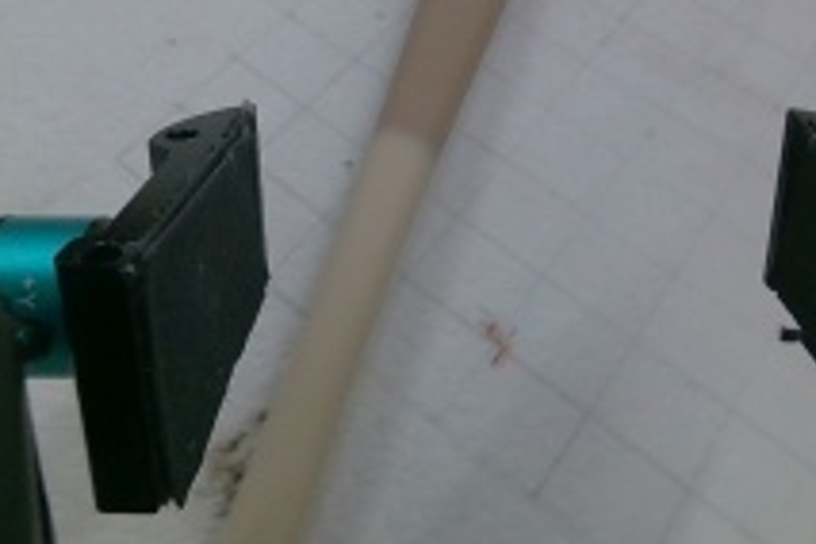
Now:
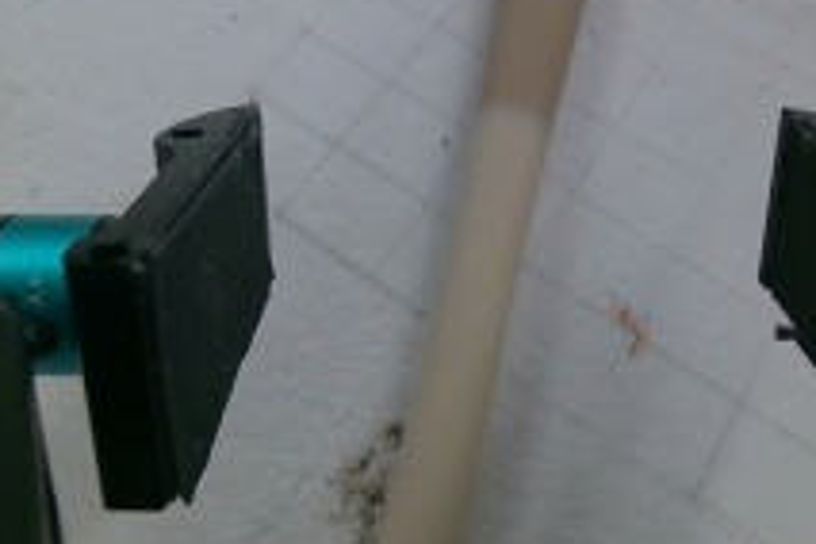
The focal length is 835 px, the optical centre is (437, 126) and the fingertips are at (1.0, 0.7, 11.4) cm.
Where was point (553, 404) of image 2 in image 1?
[415, 403]
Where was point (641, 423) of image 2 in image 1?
[495, 425]
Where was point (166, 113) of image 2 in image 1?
[99, 121]
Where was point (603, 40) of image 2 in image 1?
[505, 82]
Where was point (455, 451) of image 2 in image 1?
[317, 438]
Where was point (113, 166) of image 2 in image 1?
[44, 166]
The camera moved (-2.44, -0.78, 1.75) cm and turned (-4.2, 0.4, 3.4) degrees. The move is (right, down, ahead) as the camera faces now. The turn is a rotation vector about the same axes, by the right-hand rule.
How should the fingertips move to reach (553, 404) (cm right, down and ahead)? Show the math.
Match in image 1: (415, 403)
Lens distortion: small
With the camera's turn undone = (415, 403) rotated by (4.2, -0.4, -3.4) degrees = (424, 338)
Disparity in x = 424 - 553 = -129 px
Pixels from centre = 424 - 437 = -13 px
Depth = (focal length * move right - pixels from centre * move ahead) / disparity = (835 * (-2.44) - (-13) * 1.75) / (-129) = (-2037.4 - (-22.75)) / (-129) = -2014.65 / (-129) = 15.6 cm
Right of the camera = (x - centre x) * depth / focal length = (553 - 437) * 15.6 / 835 = 2.2 cm
Down from the camera = (y - centre y) * depth / focal length = (404 - 126) * 15.6 / 835 = 5.2 cm
From the fingertips = (right, down, depth) - fingertips = (2.2, 5.2, 15.6) - (1.0, 0.7, 11.4) = (1.2, 4.5, 4.2) cm
Is that point where the fingertips would close? no
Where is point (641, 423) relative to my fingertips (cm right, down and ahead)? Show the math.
Match in image 1: (495, 425)
Lens distortion: small
With the camera's turn undone = (495, 425) rotated by (4.2, -0.4, -3.4) degrees = (503, 354)
Disparity in x = 503 - 641 = -138 px
Pixels from centre = 503 - 437 = 66 px
Depth = (focal length * move right - pixels from centre * move ahead) / disparity = (835 * (-2.44) - 66 * 1.75) / (-138) = (-2037.4 - 115.5) / (-138) = -2152.9 / (-138) = 15.6 cm
Right of the camera = (x - centre x) * depth / focal length = (641 - 437) * 15.6 / 835 = 3.8 cm
Down from the camera = (y - centre y) * depth / focal length = (423 - 126) * 15.6 / 835 = 5.5 cm
From the fingertips = (right, down, depth) - fingertips = (3.8, 5.5, 15.6) - (1.0, 0.7, 11.4) = (2.8, 4.8, 4.2) cm
Is that point where the fingertips would close? no
